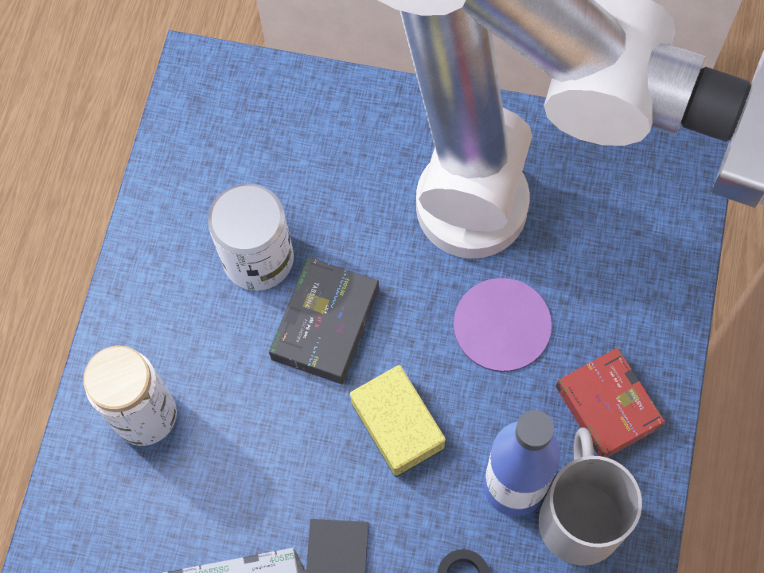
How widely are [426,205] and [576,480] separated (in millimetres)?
301

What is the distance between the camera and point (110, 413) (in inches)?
46.85

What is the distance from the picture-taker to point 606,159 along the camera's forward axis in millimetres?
1398

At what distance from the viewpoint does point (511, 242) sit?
135.8 centimetres

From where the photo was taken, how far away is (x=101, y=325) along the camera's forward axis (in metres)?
1.347

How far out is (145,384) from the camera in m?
1.180

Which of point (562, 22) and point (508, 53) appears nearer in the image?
point (562, 22)

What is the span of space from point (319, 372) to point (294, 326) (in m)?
0.052

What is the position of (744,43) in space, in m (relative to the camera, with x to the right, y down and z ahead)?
(0.622, -0.417, 2.264)

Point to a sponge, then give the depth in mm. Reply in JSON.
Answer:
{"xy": [397, 421], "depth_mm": 1263}

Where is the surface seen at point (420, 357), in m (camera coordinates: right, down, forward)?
(0.039, 0.072, 1.327)

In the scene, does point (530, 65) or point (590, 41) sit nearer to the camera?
point (590, 41)

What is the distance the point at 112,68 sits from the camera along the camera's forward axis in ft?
7.464

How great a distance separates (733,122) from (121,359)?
56.9cm

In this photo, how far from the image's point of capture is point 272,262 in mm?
1295

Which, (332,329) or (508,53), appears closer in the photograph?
(332,329)

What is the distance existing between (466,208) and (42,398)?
3.436ft

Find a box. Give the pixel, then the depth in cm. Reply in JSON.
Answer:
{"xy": [324, 320], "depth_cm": 131.2}

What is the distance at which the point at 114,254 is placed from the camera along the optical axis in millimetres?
1374
